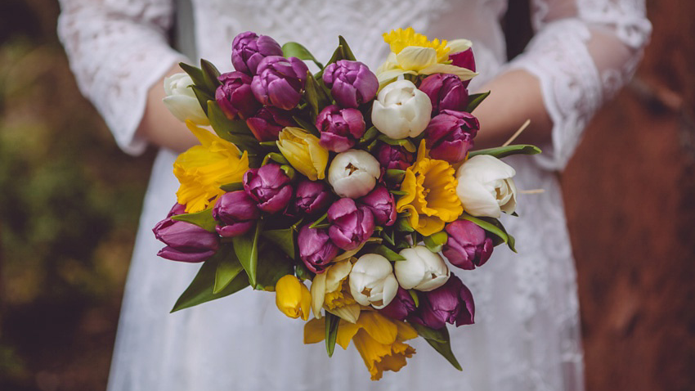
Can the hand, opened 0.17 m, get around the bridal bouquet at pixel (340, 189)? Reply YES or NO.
NO.
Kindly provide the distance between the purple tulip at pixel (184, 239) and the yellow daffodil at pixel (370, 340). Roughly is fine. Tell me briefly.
Close to 0.17 m.
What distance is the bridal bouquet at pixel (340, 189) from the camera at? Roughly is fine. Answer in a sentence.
I'd say 0.82 m.
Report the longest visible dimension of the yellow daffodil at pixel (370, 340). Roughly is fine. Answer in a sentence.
It measures roughly 0.09 m.
